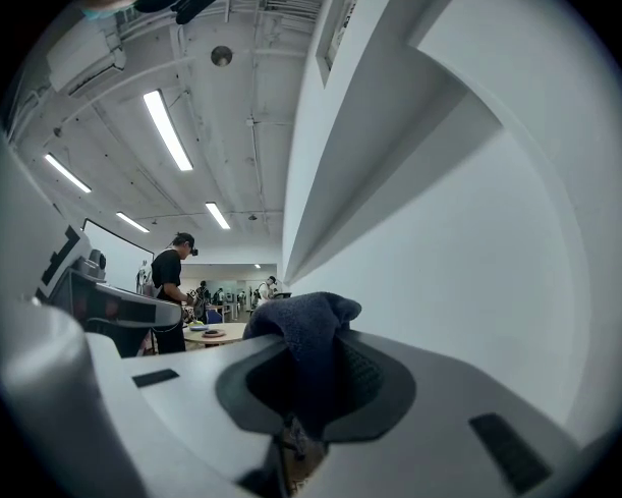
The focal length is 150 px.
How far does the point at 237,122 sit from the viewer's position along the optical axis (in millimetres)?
1608

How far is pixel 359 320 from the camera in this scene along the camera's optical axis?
1.649ft

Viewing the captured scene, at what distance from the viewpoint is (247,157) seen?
2.19m

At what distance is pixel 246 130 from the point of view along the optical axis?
1746 mm

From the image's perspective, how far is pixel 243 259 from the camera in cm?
500.1

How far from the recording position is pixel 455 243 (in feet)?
0.63

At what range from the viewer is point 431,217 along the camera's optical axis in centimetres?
23.8

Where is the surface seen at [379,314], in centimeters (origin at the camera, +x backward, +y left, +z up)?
(-39.6, -19.4, -18.7)

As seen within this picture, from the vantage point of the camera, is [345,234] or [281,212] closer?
[345,234]

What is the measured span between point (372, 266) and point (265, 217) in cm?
392.4

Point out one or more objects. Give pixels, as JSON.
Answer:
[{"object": "cloth", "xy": [301, 326]}]

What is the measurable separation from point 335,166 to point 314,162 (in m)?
0.09

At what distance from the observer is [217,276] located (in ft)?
18.81

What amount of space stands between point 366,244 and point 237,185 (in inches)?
122.46

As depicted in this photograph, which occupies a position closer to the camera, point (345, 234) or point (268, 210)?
point (345, 234)

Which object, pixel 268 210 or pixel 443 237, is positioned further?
pixel 268 210

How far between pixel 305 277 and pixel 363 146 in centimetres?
136.9

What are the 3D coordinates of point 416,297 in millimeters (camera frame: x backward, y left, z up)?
(-271, -219, -101)
